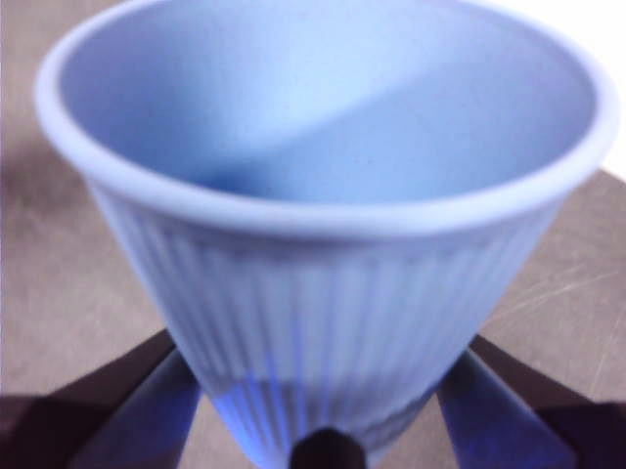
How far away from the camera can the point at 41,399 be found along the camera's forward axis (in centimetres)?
5.0

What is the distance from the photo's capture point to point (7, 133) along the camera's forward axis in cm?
48.2

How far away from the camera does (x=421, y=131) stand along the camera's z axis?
10.1 centimetres

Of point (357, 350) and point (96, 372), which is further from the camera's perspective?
point (96, 372)

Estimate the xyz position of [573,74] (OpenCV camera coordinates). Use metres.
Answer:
(0.039, -0.024, 0.068)

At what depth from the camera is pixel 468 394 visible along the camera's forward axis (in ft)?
0.306

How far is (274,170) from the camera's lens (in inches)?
4.51

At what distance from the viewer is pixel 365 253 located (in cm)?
4.6

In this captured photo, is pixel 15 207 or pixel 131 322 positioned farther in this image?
pixel 15 207

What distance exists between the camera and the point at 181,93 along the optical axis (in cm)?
9.1

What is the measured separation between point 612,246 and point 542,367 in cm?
25.8

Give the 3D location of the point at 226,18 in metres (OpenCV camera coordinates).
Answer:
(-0.019, -0.043, 0.089)

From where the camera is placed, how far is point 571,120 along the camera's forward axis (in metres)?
0.067

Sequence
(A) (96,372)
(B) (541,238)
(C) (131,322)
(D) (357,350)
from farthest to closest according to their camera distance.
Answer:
(B) (541,238)
(C) (131,322)
(A) (96,372)
(D) (357,350)

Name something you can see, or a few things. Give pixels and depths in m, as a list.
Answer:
- cup [323, 294]: 0.051 m

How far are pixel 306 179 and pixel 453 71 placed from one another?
4.5 centimetres

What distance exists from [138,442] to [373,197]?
7.6 centimetres

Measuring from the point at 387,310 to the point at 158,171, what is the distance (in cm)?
6.0
